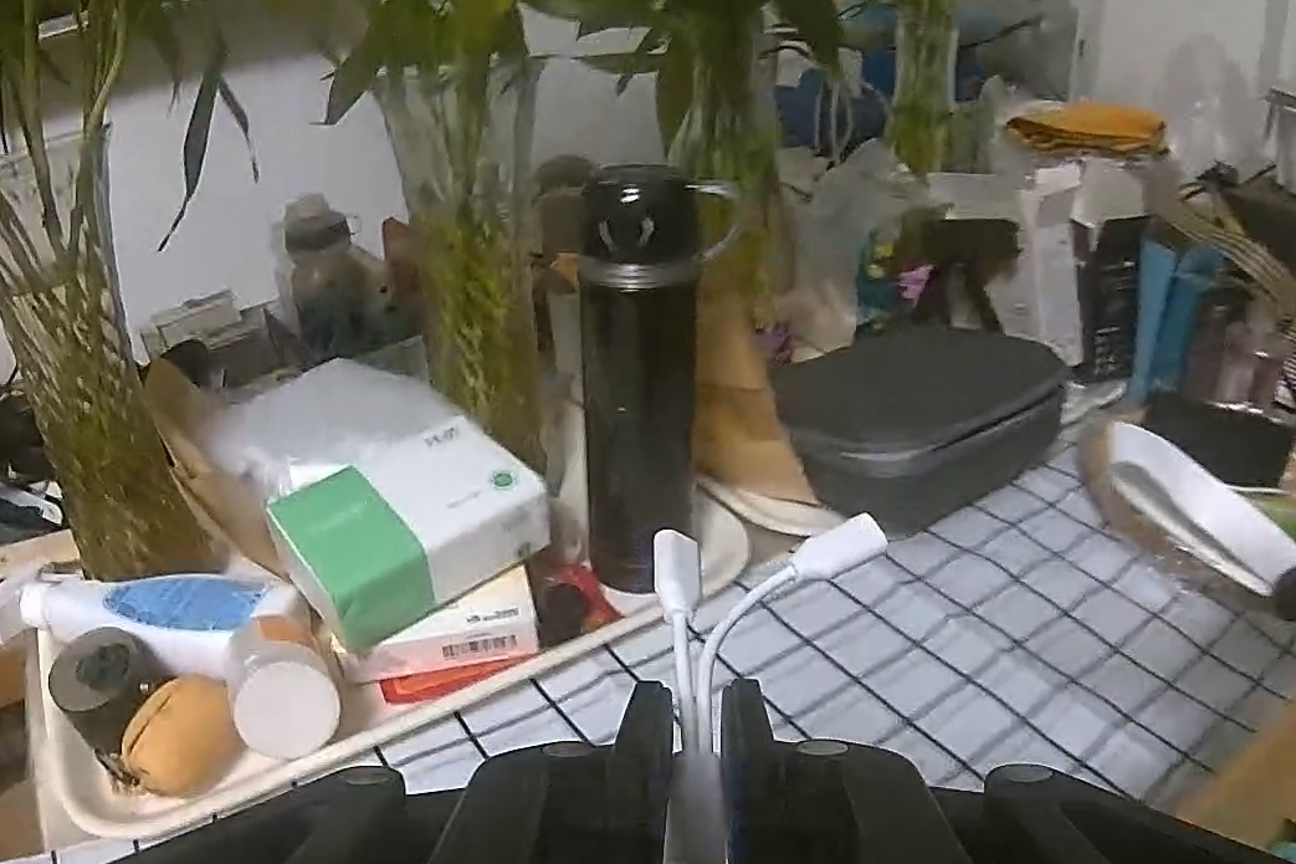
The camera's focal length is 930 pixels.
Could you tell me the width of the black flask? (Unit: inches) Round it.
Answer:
2 inches
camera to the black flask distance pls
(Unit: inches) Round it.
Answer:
19 inches
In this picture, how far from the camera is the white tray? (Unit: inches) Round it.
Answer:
15 inches
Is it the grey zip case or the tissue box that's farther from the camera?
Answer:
the grey zip case
